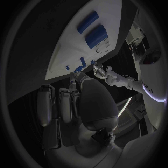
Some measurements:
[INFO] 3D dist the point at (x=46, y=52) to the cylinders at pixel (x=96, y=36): 14 centimetres
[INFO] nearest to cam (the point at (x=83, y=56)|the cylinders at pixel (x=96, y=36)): the cylinders at pixel (x=96, y=36)
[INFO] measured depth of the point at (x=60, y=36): 8 centimetres
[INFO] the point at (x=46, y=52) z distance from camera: 10 centimetres
